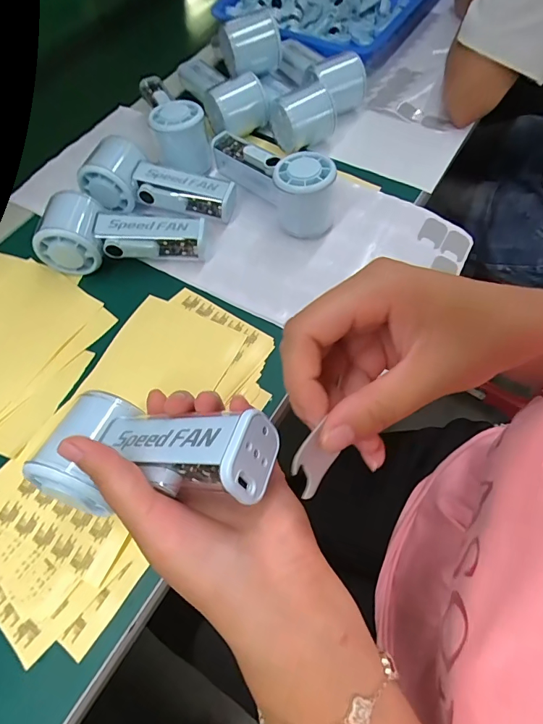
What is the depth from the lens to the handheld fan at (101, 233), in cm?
38.8
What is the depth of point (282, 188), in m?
0.382
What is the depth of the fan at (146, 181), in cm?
41.8
